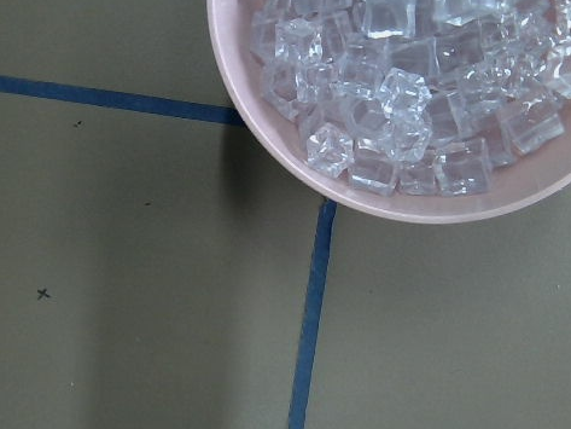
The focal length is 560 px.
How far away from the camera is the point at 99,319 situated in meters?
0.348

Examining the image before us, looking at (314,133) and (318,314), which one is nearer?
(314,133)

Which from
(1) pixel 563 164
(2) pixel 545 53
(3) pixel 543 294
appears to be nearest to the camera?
(1) pixel 563 164

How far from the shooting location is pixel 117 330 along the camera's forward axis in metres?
0.348

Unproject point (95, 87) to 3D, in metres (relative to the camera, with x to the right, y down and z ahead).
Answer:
(-0.117, -0.079, 0.347)

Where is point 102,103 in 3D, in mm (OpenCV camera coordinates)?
(-114, -69, 347)

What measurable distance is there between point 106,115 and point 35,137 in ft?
0.153

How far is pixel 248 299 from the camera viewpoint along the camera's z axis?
34.5 centimetres

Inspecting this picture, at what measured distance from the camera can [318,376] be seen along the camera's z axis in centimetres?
34.4

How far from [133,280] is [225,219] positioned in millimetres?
69

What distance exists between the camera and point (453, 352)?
0.341 meters

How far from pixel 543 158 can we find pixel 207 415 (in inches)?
9.56

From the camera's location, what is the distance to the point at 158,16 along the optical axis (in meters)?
0.345

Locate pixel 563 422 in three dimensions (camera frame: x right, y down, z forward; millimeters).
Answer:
(170, 127, 340)

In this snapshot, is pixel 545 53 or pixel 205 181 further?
pixel 205 181

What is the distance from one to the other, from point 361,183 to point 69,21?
8.34 inches

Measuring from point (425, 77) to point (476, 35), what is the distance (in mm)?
32

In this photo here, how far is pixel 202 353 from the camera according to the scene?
346 mm

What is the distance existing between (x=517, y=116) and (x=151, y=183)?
0.697 feet

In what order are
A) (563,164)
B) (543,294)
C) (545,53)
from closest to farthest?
(563,164) < (545,53) < (543,294)

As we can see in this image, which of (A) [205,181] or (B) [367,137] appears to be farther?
(A) [205,181]

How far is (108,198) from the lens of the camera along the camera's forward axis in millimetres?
347

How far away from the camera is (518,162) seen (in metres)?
0.278
